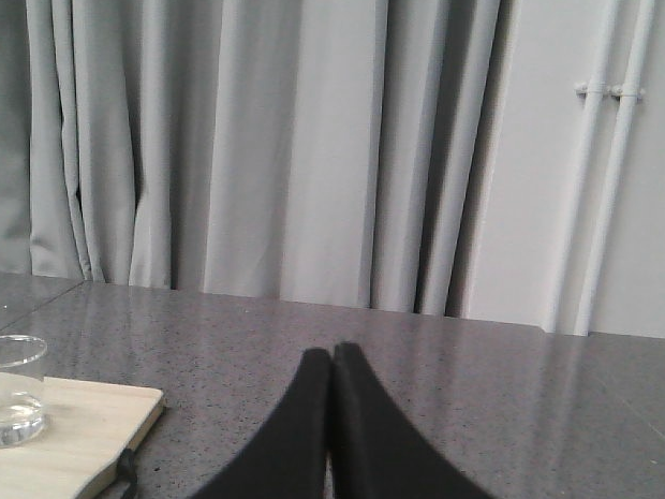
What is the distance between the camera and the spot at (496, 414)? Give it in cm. Depth: 51.3 cm.
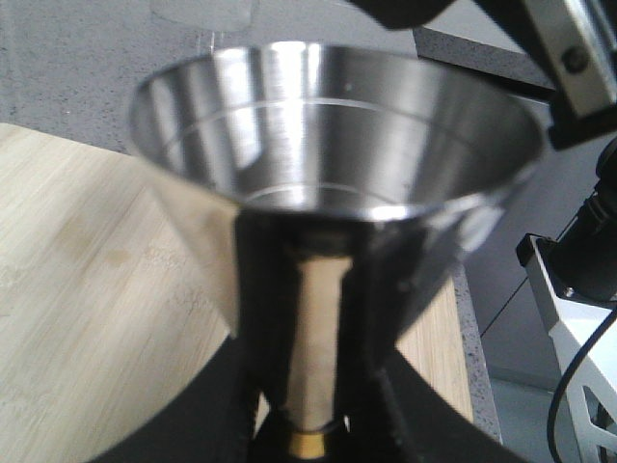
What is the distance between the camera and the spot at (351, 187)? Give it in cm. Depth: 11.6 cm.
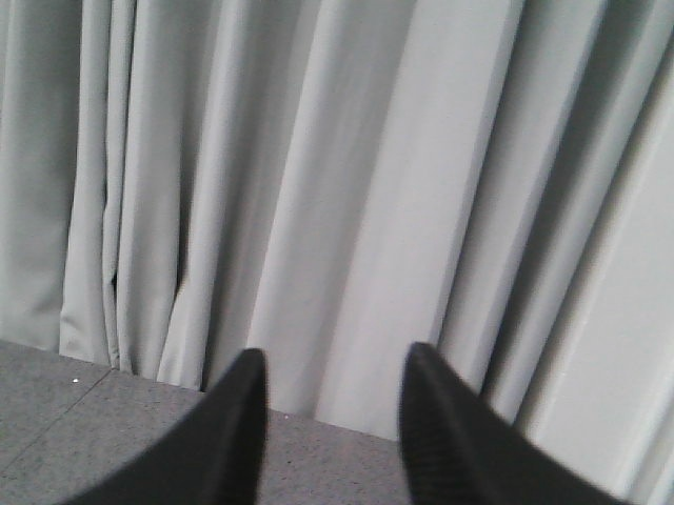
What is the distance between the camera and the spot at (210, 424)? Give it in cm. Depth: 8.3 cm.
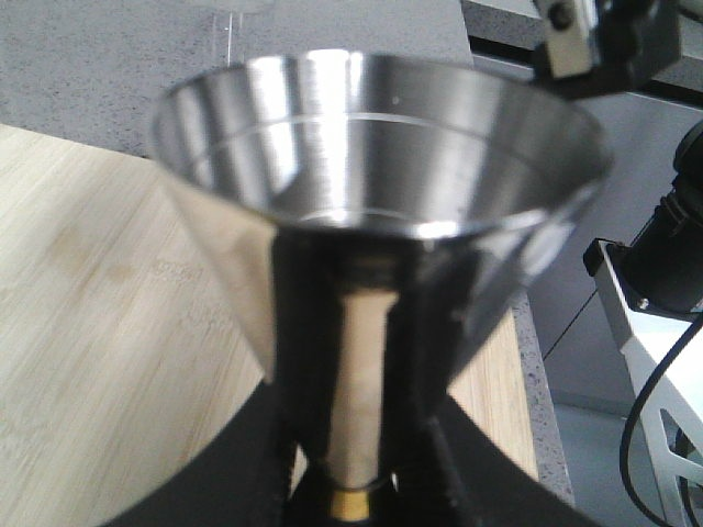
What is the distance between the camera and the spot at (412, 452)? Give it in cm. Depth: 7.7 cm.
